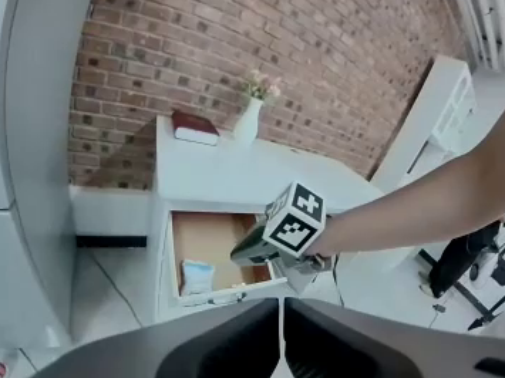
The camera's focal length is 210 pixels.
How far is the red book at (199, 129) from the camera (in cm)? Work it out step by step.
Actual size ≈ 20.2 cm
Edge pixels: (172, 123), (218, 134)
Size in the image = √((218 - 172)² + (134 - 123)²) = 47 px
Distance = focal length × actual size / size in the image = 210 × 20.2 / 47 = 90.3 cm
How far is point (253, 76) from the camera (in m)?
1.038
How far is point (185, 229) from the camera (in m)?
0.748
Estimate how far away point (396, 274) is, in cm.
247.1
